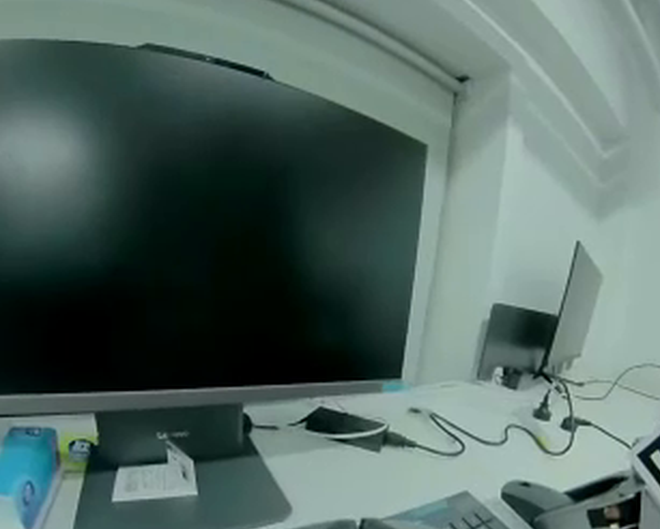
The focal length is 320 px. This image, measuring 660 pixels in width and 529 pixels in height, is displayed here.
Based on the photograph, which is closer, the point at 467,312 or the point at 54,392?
the point at 54,392

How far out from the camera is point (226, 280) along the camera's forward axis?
0.964 feet

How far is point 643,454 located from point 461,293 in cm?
83.9

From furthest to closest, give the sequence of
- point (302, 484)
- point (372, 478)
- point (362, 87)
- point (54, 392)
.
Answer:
point (362, 87) > point (372, 478) > point (302, 484) > point (54, 392)

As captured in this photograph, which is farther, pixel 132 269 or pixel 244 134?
pixel 244 134

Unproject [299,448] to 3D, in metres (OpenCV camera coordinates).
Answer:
(-0.047, 0.257, 0.408)

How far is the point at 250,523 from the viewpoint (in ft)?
0.776

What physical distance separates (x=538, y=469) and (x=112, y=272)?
2.026 feet

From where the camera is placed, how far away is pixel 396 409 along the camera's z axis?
604 millimetres

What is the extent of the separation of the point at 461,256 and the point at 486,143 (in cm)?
38.2

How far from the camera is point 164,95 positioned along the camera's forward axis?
27.5 cm

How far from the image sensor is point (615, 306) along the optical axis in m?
1.316

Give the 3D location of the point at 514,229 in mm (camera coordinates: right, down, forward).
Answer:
(583, -139, 980)

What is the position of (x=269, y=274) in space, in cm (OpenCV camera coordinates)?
(-5.7, 0.8, 31.4)

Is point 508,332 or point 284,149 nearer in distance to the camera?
point 284,149

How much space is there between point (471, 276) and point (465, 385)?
0.343 m

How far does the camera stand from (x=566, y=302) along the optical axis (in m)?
0.774

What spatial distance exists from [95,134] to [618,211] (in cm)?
201.1

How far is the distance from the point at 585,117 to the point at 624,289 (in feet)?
2.820

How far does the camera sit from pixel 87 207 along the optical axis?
0.242m

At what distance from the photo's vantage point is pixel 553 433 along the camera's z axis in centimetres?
49.2

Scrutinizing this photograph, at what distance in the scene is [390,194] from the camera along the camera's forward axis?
1.271 feet

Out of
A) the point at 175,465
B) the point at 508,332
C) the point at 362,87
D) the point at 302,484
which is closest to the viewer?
the point at 175,465
